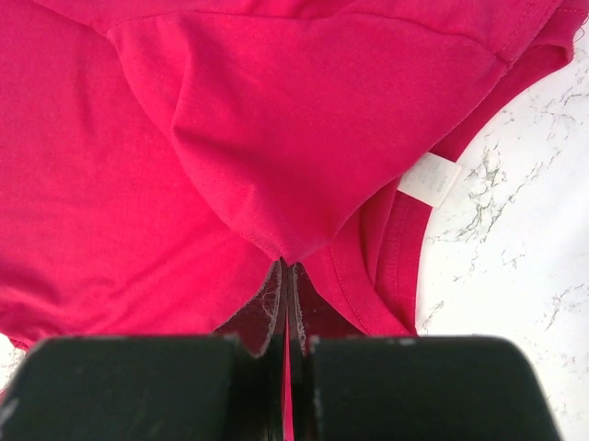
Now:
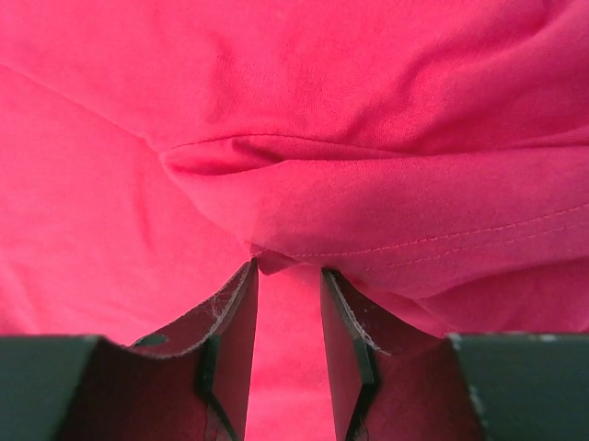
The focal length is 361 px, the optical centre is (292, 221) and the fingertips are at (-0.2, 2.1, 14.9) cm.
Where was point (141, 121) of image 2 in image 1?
[87, 8]
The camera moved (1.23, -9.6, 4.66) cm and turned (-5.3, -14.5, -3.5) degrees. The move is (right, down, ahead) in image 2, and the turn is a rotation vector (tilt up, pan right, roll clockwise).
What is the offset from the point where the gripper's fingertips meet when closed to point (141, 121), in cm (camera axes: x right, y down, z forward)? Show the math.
Same point in image 1: (87, 8)
Lens distortion: small
With the camera's turn undone = (87, 8) rotated by (5.3, 14.5, 3.5) degrees = (200, -24)
Shift in y = -24 − 121 = -145 px
Pixels from centre = -24 − 221 = -245 px
Depth = (focal length × move down − pixels from centre × move ahead) ÷ shift = (361 × (-9.6) − (-245) × 4.66) ÷ (-145) = (-3465.6 − (-1141.7)) ÷ (-145) = -2323.9 ÷ (-145) = 16.0 cm
Right of the camera = (x − centre x) × depth ÷ focal length = (141 − 292) × 16.0 ÷ 361 = -6.7 cm
Down from the camera = (y − centre y) × depth ÷ focal length = (121 − 221) × 16.0 ÷ 361 = -4.4 cm
Offset = (right, down, depth) − fingertips = (-6.7, -4.4, 16.0) − (-0.2, 2.1, 14.9) = (-6.5, -6.5, 1.1) cm
Between the fingers? no
